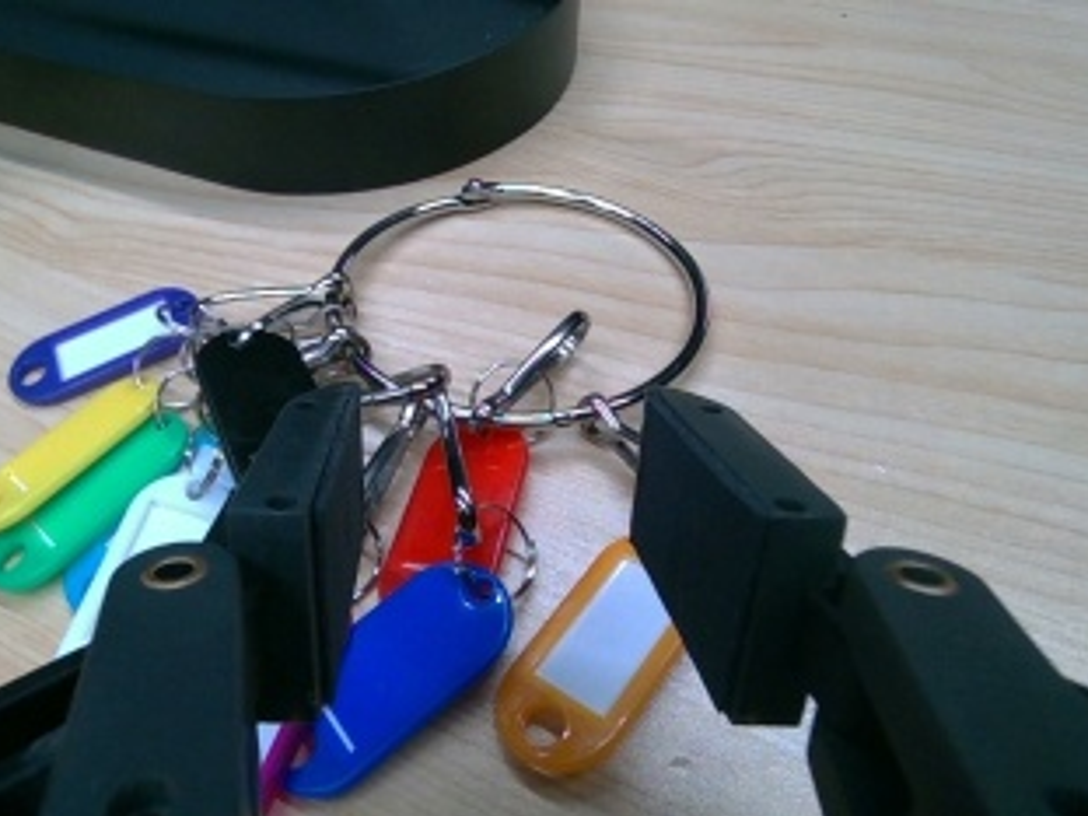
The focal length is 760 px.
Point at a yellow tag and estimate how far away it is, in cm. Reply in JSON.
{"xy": [113, 411], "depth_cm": 16.1}
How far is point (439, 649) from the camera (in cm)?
12.2
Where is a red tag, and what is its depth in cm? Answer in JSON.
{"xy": [495, 446], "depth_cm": 14.9}
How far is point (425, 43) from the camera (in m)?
0.255
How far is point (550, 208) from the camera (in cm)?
20.3
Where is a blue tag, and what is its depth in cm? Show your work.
Location: (428, 639)
Endpoints: (317, 736), (498, 582)
Size in pixels = sqrt((498 - 317)^2 + (736 - 582)^2) = 238 px
Real size ≈ 3.8 cm
Distance from the camera = focal length * real size / size in pixels = 760 * 3.8 / 238 = 12.1 cm
